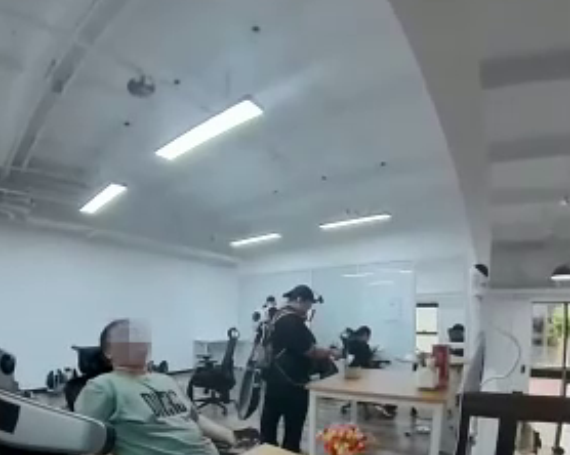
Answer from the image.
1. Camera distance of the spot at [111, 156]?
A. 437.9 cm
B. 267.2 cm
A. 437.9 cm
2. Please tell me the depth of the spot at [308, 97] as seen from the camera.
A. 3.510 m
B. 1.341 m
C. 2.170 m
A. 3.510 m
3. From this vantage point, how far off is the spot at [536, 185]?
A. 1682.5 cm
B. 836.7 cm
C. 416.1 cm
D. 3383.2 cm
C. 416.1 cm
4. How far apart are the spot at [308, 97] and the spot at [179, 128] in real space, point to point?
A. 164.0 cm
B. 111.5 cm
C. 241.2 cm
A. 164.0 cm
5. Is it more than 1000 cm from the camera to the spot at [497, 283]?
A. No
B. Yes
A. No
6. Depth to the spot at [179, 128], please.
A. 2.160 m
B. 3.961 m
B. 3.961 m
